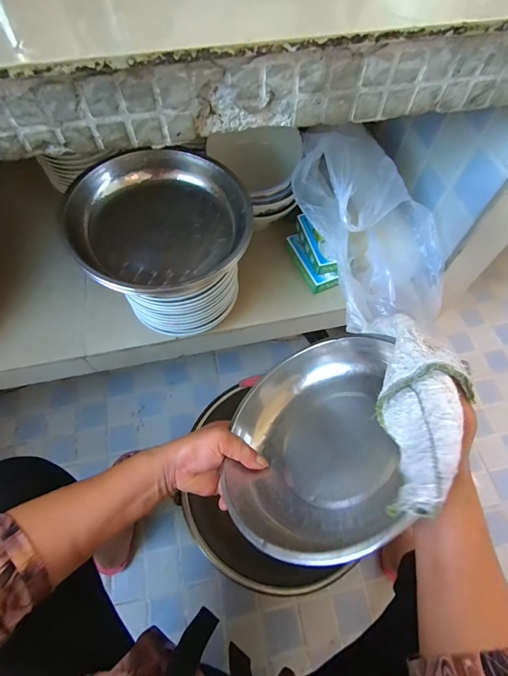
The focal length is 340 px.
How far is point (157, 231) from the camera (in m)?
0.406
